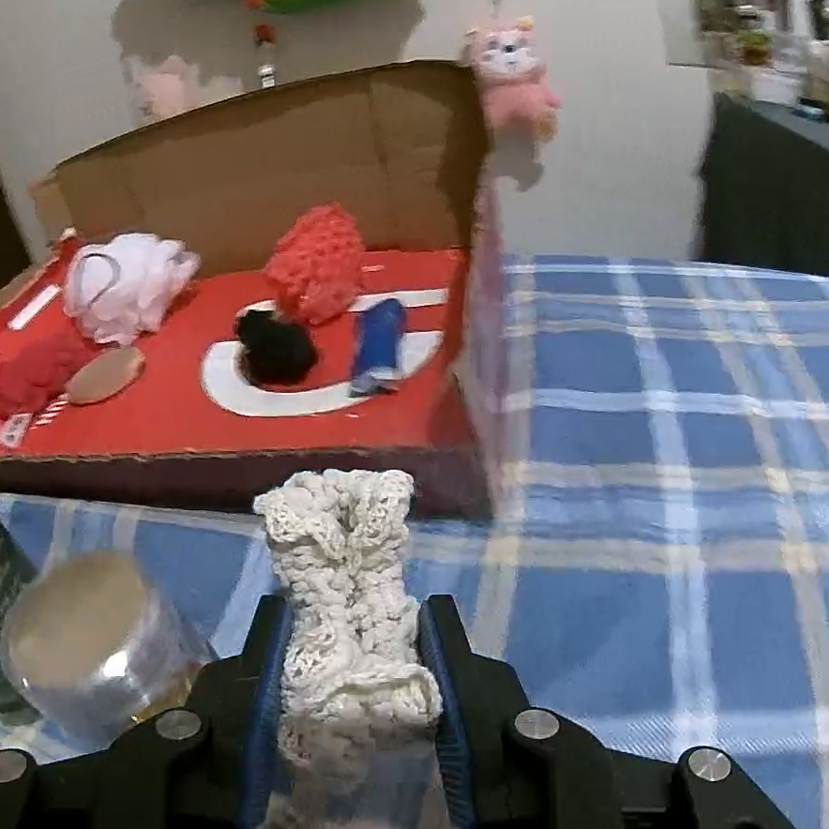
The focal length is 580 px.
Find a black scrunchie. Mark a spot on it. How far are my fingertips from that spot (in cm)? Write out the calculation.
Where the fingertips would meet: at (356, 625), depth ≈ 12.9 cm
Black scrunchie: at (275, 348), depth ≈ 28.4 cm
Ahead = object depth − fingertip depth = 28.4 − 12.9 = 15.5 cm
Right of the fingertips ≈ -3.9 cm
Down from the fingertips ≈ -9.5 cm
Distance = √(ahead² + right² + down²) = √(15.5² + (-3.9)² + (-9.5)²) = 18.6 cm
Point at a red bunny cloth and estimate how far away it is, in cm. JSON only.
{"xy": [311, 272], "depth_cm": 32.3}
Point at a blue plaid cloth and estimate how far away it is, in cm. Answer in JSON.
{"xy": [760, 534], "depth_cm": 16.8}
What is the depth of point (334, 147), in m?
0.36
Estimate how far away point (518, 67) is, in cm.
84.2
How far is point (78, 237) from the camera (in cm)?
43.8
